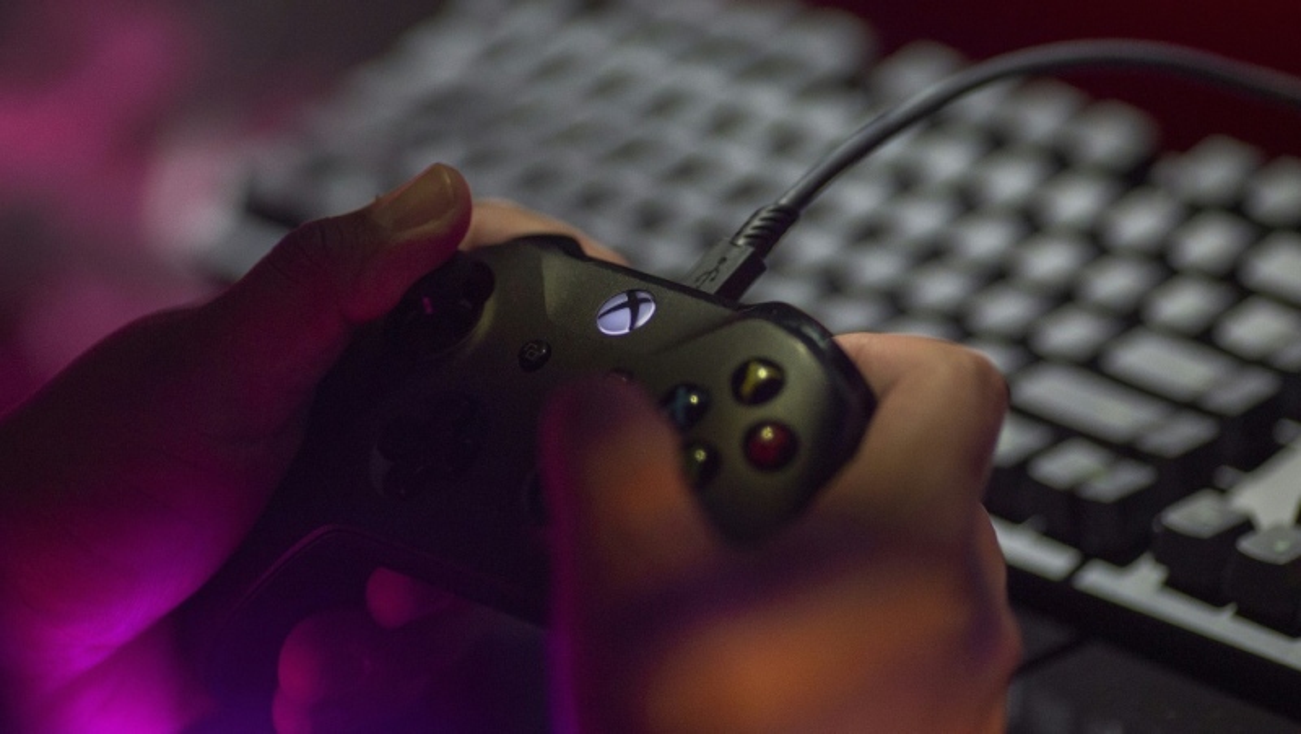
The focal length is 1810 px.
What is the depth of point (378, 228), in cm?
40.5
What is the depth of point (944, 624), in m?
0.32
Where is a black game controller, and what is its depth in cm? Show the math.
Pixel: (478, 436)
Edges: (195, 602), (825, 329)
Apparent size = √((825 - 195)² + (602 - 329)²) = 687 px
Physical size ≈ 14.1 cm
Distance = focal length × physical size / apparent size = 1810 × 14.1 / 687 = 37.1 cm
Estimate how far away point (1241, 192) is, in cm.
53.3
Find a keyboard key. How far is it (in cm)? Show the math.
Pixel: (1088, 402)
Edges: (1015, 384), (1165, 420)
Apparent size = √((1165 - 1015)² + (420 - 384)²) = 154 px
Physical size ≈ 4.0 cm
Distance = focal length × physical size / apparent size = 1810 × 4.0 / 154 = 47.0 cm
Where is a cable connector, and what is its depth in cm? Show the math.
Pixel: (742, 253)
Edges: (700, 290), (794, 207)
Apparent size = √((794 - 700)² + (290 - 207)²) = 125 px
Physical size ≈ 2.8 cm
Distance = focal length × physical size / apparent size = 1810 × 2.8 / 125 = 40.5 cm
